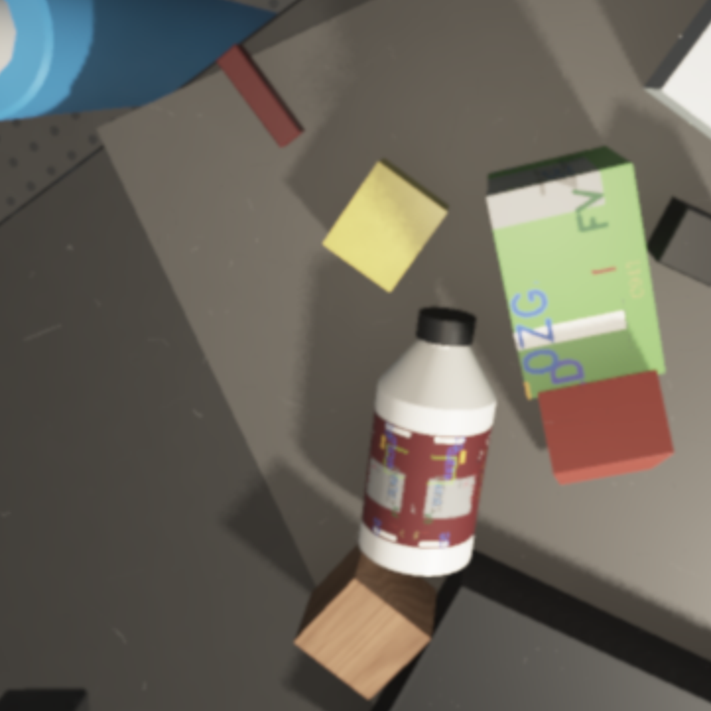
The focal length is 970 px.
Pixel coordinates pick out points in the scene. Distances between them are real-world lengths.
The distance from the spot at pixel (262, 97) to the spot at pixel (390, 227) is 91 millimetres.
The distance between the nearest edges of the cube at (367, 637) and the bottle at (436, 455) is 13 millimetres.
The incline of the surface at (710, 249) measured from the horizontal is 0°.
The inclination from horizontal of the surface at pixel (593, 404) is 26°.
